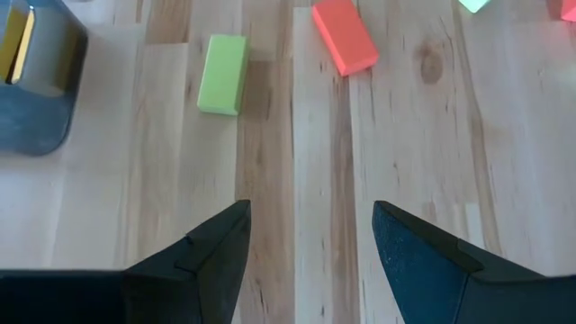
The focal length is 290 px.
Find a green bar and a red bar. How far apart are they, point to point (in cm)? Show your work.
Green bar: pixel (221, 61), depth ≈ 22.2 cm
Red bar: pixel (345, 47), depth ≈ 22.0 cm
Offset across the image ≈ 9.4 cm
Depth offset = 22.2 - 22.0 = 0.2 cm
Total distance = √(offset across the image² + depth offset²) = √(9.4² + 0.2²) = 9.4 cm
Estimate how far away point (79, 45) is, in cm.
23.7
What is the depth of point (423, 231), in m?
0.08
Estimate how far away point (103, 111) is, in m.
0.23
